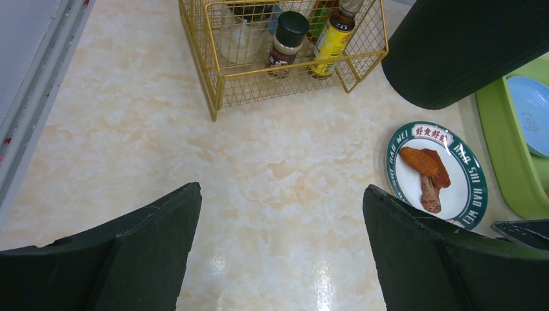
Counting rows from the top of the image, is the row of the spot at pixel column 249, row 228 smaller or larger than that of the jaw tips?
larger
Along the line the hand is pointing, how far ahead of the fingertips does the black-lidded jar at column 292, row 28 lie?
about 26.4 centimeters
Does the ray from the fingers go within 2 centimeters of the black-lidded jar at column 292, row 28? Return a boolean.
false
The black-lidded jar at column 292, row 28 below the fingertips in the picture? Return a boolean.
false
